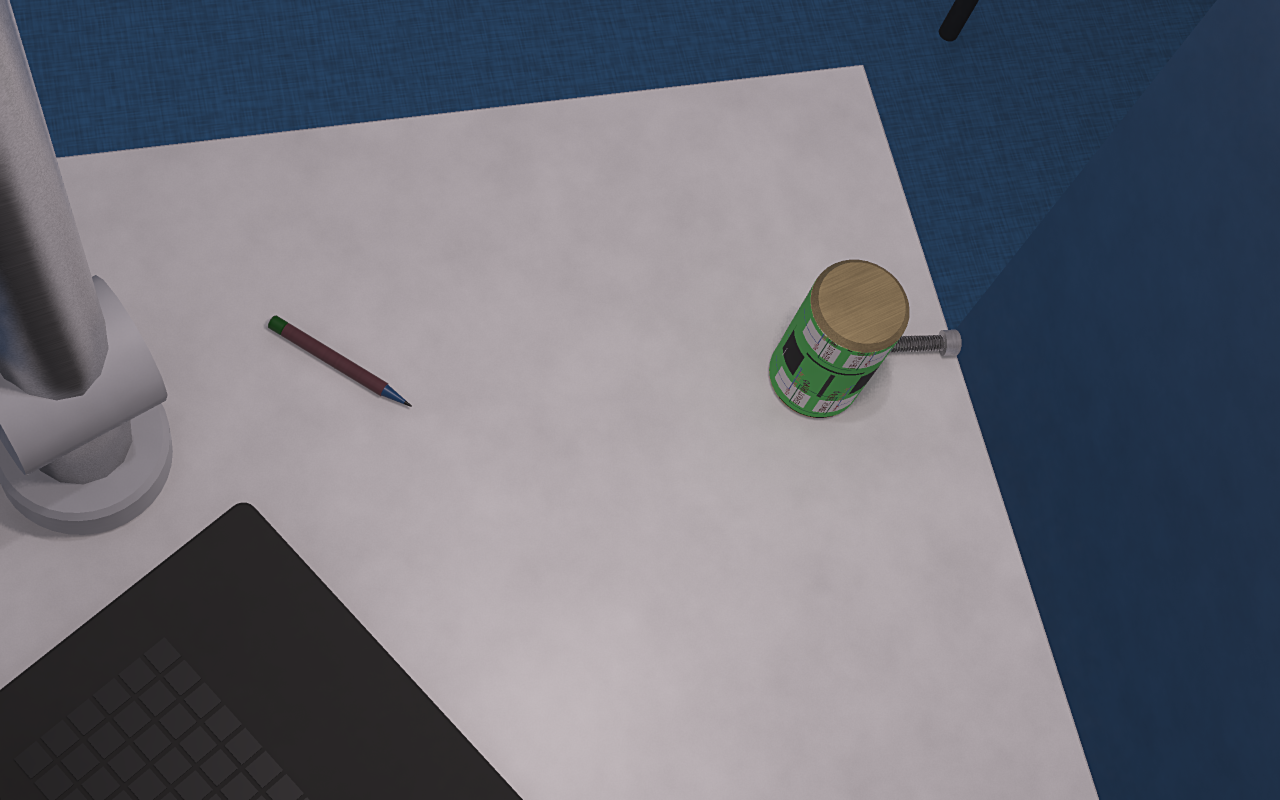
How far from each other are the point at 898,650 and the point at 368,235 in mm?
461

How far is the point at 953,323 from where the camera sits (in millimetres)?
2360

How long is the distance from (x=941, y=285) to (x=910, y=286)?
1.09 metres

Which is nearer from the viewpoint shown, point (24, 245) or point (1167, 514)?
point (24, 245)

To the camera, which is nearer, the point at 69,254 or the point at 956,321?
the point at 69,254

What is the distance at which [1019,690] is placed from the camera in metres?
1.21

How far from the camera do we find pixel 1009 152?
8.132ft

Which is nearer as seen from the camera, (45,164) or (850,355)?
(45,164)

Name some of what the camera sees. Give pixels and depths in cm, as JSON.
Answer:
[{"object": "pen", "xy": [334, 359], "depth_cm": 120.3}, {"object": "can", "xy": [838, 338], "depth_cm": 114.9}]

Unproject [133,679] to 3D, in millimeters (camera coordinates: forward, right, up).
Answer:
(1098, -308, -170)

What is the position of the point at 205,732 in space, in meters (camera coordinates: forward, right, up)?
(1.093, -0.263, -0.201)

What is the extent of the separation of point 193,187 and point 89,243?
8.1cm

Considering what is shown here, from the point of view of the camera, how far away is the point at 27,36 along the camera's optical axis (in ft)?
7.51

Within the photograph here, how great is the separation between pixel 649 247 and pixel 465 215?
132mm

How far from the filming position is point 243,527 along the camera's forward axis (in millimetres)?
1147

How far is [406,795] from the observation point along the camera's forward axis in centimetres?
110.0

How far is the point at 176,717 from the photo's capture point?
1093mm

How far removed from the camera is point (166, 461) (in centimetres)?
113.9
